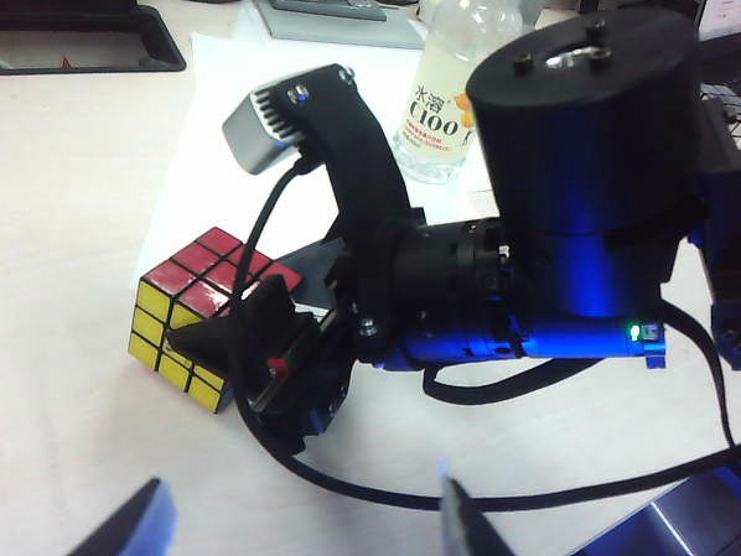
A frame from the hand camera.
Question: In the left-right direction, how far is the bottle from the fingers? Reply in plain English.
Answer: Roughly 3.4 in to the right for the bottle.

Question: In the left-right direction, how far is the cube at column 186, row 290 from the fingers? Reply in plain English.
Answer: Roughly 2.8 in to the left for the cube at column 186, row 290.

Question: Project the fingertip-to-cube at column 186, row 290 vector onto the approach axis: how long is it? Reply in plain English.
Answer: Estimated 6.1 in.

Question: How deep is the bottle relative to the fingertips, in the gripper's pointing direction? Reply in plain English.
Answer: 13.8 in more.

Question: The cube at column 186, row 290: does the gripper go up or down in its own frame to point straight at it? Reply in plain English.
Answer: In gripper coordinates, pointing straight at the cube at column 186, row 290 requires the gripper to move down.

